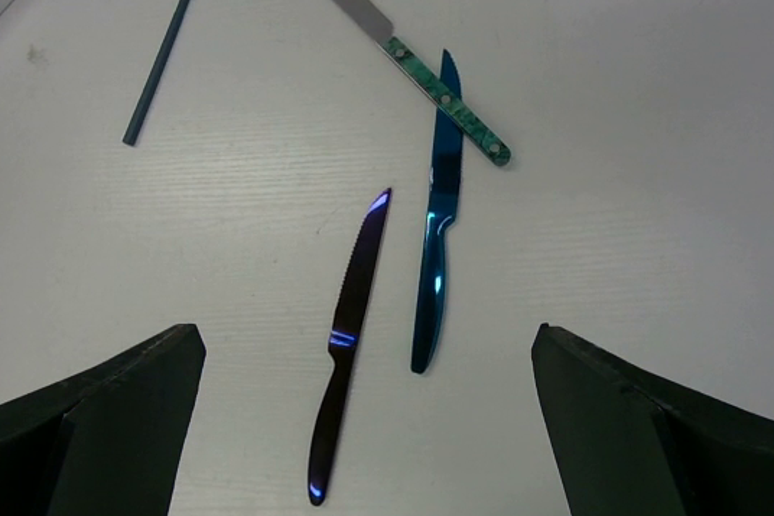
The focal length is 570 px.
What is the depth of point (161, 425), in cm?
12.1
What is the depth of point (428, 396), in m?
0.368
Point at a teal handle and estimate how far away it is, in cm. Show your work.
Pixel: (444, 97)
Opposite edges: (387, 41), (508, 162)
Apparent span = √((508 − 387)² + (162 − 41)²) = 171 px
Actual span ≈ 11.5 cm
Distance from the camera = focal length × actual span / apparent span = 570 × 11.5 / 171 = 38.3 cm
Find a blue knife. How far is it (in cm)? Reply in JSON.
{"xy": [446, 140], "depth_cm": 37.5}
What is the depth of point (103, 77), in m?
0.428
